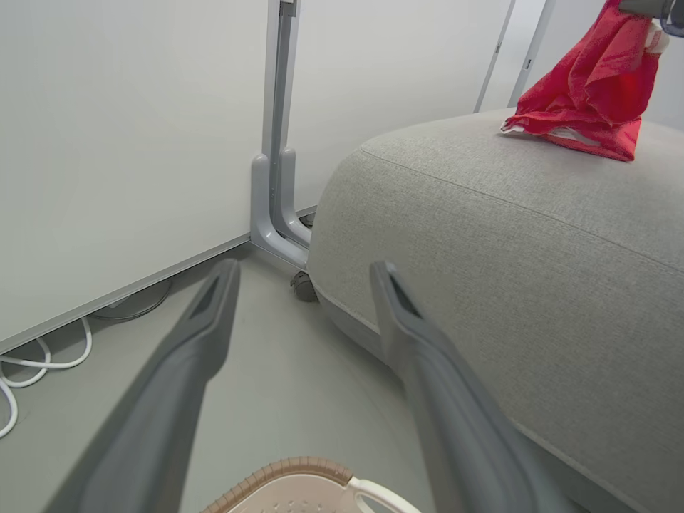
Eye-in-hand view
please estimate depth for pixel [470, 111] 146.0 cm
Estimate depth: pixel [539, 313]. 33.4 cm
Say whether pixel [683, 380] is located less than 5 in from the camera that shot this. no
